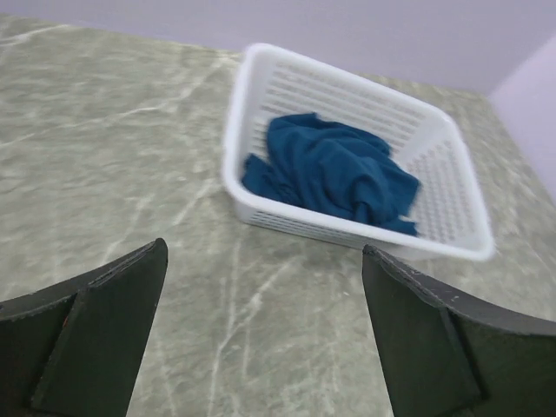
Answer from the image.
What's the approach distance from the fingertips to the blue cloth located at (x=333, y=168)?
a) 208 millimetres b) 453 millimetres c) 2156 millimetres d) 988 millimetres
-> a)
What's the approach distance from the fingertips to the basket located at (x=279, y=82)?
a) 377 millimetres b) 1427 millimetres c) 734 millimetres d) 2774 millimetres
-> a)
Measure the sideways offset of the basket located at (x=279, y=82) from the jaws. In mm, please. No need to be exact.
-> 5 millimetres to the right.
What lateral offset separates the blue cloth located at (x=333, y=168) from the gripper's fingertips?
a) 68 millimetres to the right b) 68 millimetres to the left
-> a)
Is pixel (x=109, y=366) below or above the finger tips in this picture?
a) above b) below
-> b)
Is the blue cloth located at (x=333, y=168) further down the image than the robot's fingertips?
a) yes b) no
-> b)
